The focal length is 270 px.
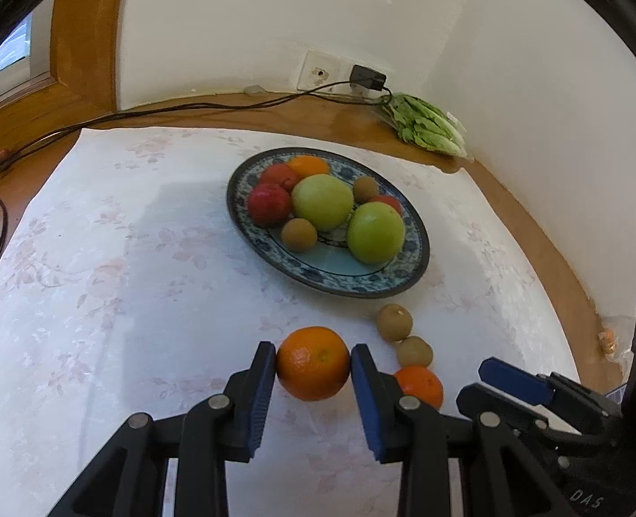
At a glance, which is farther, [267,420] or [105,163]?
[105,163]

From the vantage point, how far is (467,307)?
224 mm

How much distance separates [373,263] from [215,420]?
0.157 m

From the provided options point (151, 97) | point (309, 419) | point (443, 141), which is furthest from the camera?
point (443, 141)

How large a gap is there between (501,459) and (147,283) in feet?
0.625

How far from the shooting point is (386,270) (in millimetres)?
208

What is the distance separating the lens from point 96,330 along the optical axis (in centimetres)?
11.6

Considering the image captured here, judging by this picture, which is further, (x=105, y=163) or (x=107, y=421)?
(x=105, y=163)

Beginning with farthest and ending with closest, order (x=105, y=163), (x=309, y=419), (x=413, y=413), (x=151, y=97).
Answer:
(x=151, y=97), (x=105, y=163), (x=309, y=419), (x=413, y=413)

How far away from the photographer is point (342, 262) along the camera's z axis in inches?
7.97

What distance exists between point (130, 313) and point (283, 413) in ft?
0.350

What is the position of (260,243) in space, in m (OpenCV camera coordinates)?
(-0.038, -0.010, 0.181)

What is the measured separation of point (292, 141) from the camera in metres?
0.323

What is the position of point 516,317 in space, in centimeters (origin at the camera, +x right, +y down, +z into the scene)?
(22.1, 6.0, 23.9)

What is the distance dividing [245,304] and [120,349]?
8.2 cm

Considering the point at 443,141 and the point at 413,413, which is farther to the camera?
the point at 443,141

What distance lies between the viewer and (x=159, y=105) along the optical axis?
318mm

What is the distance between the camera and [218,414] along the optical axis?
68 mm

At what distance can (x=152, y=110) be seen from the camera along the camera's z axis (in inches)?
11.47

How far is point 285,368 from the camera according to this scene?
0.110 meters

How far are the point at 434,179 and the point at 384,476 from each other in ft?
1.246

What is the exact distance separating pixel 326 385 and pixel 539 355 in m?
0.275

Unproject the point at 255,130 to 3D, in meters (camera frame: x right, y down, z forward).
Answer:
(-0.080, -0.169, 0.323)
